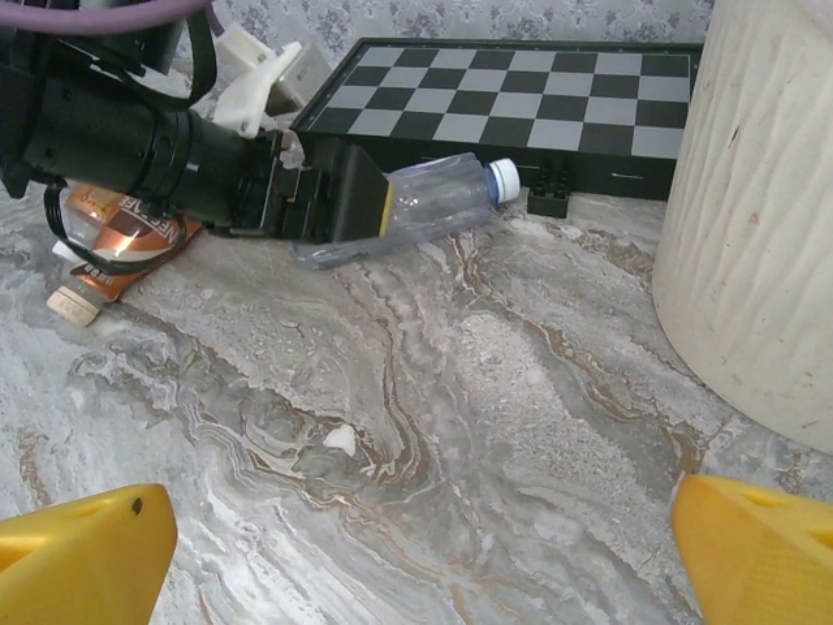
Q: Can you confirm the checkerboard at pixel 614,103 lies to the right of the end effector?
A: Yes.
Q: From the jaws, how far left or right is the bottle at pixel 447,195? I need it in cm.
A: Should be 2.2cm to the right.
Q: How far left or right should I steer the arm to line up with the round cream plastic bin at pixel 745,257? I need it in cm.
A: Close to 14.7cm to the right.
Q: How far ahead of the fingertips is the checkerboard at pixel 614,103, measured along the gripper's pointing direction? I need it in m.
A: Roughly 0.391m.
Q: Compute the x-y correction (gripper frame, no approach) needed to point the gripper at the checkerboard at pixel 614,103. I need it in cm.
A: You'd move 16.7cm to the right and 5.0cm up.
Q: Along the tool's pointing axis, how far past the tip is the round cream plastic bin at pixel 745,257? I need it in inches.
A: 5.8in or so.
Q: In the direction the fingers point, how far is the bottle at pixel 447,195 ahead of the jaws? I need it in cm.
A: Close to 32.0cm.
